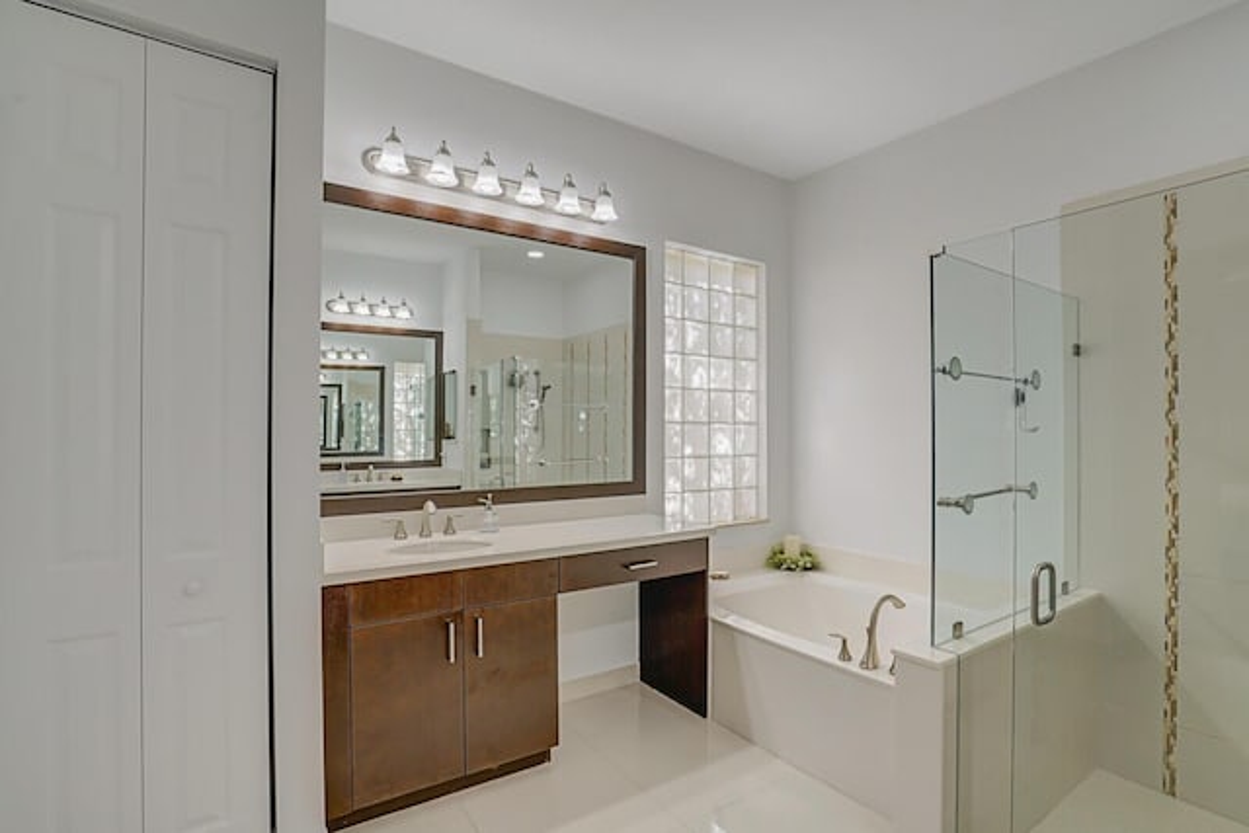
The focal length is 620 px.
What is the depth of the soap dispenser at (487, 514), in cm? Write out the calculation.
Endpoints: (486, 493), (490, 532)
Physical size ≈ 16.5 cm
Size in the image = √((490 − 486)² + (532 − 493)²) = 39 px
Depth = focal length × physical size ÷ size in the image = 620 × 16.5 ÷ 39 = 262.3 cm
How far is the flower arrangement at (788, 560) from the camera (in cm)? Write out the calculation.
Endpoints: (765, 560), (820, 565)
Physical size ≈ 31.4 cm
Size in the image = √((820 − 765)² + (565 − 560)²) = 55 px
Depth = focal length × physical size ÷ size in the image = 620 × 31.4 ÷ 55 = 354.0 cm
